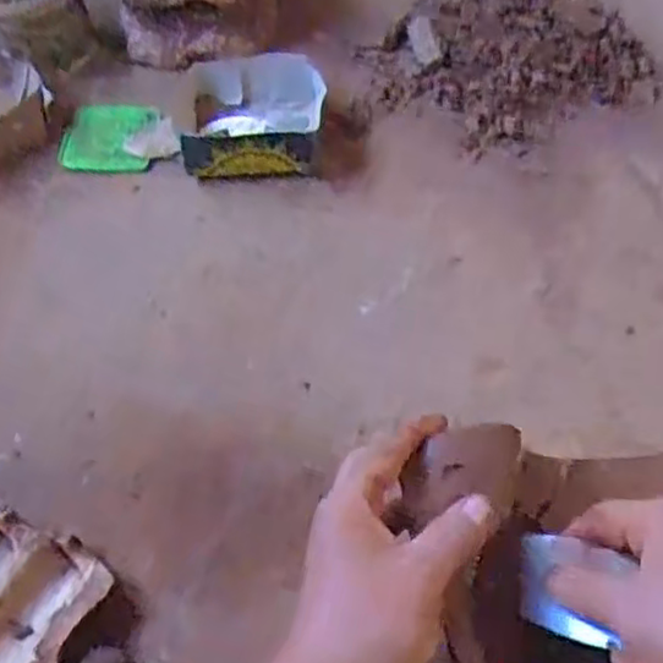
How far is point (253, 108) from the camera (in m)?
1.073
